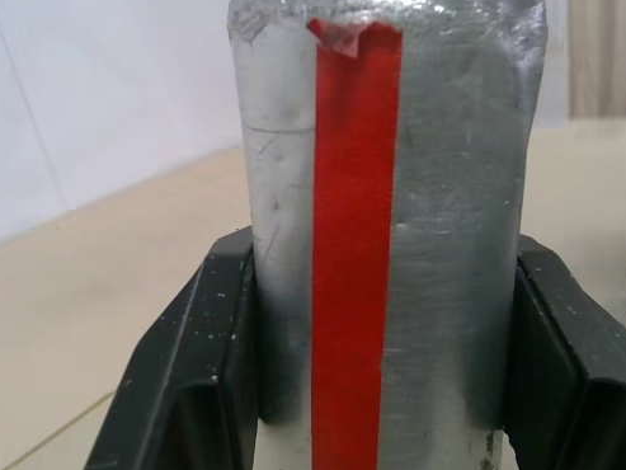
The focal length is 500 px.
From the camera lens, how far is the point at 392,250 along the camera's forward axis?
2.41 inches

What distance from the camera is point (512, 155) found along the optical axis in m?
0.063

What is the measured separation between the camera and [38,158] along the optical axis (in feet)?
1.971

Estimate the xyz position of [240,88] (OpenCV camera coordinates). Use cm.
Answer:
(-1.0, -2.0, 6.7)

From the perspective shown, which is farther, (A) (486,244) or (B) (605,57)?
(B) (605,57)

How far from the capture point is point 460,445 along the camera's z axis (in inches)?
2.90

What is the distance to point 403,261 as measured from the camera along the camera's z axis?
6.2 centimetres

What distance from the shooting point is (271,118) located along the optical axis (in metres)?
0.062

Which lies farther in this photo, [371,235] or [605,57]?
[605,57]

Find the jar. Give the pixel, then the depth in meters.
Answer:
[385,221], 0.060 meters

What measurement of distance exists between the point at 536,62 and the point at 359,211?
3.0 centimetres

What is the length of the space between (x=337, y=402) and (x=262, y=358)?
0.014 metres

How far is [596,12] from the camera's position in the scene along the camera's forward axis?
0.816m

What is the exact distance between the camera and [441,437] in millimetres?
72

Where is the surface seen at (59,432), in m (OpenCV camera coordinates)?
(-0.127, 0.099, 0.254)

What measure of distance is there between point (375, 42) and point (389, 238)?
0.023 metres
